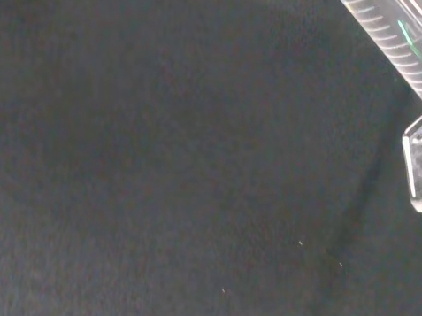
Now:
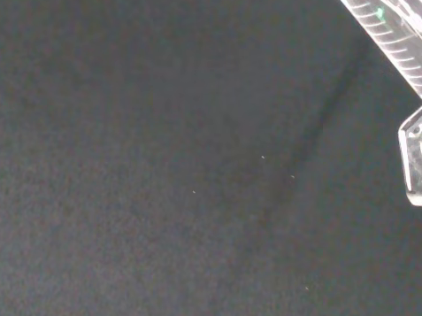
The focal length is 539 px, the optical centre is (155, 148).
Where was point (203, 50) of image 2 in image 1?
[215, 127]
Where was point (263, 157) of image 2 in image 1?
[300, 242]
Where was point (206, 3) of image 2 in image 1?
[213, 79]
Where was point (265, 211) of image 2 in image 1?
[313, 308]
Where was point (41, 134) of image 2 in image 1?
[46, 234]
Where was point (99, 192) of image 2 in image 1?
[113, 297]
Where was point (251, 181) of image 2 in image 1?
[290, 273]
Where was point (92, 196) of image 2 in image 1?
[106, 303]
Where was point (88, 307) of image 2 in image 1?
out of view
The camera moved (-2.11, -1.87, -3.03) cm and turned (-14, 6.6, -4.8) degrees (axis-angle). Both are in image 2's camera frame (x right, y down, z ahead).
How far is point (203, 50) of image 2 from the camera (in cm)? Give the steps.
Same point in image 1: (215, 127)
Lens distortion: small
Corrected for the turn = (215, 127) rotated by (14, -6.6, 4.8) degrees = (161, -6)
Parallax in y = -6 − 50 = -56 px
Pixels from centre = -6 − 148 = -154 px
Depth = (focal length × move down − pixels from centre × move ahead) ÷ parallax = (539 × (-1.87) − (-154) × (-3.03)) ÷ (-56) = (-1007.93 − 466.62) ÷ (-56) = -1474.55 ÷ (-56) = 26.3 cm
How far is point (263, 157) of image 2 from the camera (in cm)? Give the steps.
Same point in image 1: (300, 242)
Lens distortion: small
Corrected for the turn = (300, 242) rotated by (14, -6.6, 4.8) degrees = (231, 117)
Parallax in y = 117 − 157 = -40 px
Pixels from centre = 117 − 148 = -31 px
Depth = (focal length × move down − pixels from centre × move ahead) ÷ parallax = (539 × (-1.87) − (-31) × (-3.03)) ÷ (-40) = (-1007.93 − 93.93) ÷ (-40) = -1101.86 ÷ (-40) = 27.5 cm
